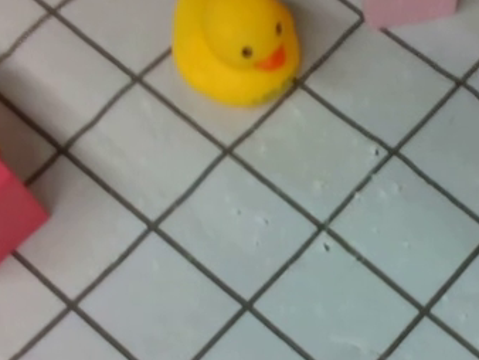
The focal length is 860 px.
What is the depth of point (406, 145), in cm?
32.1
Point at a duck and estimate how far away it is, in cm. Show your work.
Position in the image: (234, 31)
Edge pixels: (172, 42), (298, 42)
Span in the image = 298 − 172 = 126 px
Physical span ≈ 4.7 cm
Distance from the camera = focal length × physical span ÷ span in the image = 860 × 4.7 ÷ 126 = 32.1 cm
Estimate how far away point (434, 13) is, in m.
0.334
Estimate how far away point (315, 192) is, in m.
0.316
